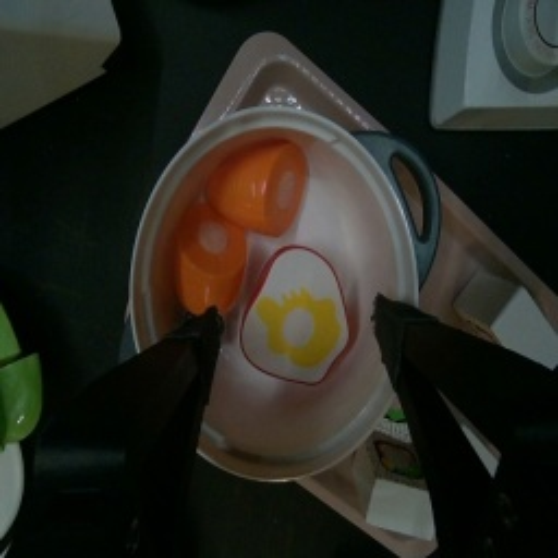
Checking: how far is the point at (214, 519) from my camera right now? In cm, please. I'd say 22.3 cm.
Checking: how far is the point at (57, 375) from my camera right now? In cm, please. I'd say 21.2 cm.
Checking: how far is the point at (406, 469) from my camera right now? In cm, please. I'd say 18.7 cm.
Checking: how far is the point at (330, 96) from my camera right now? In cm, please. I'd say 18.5 cm.
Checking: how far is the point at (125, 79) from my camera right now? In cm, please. I'd say 19.2 cm.
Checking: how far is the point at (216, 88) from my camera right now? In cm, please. I'd say 19.2 cm.
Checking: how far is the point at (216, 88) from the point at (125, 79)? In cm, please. About 5.2 cm apart.
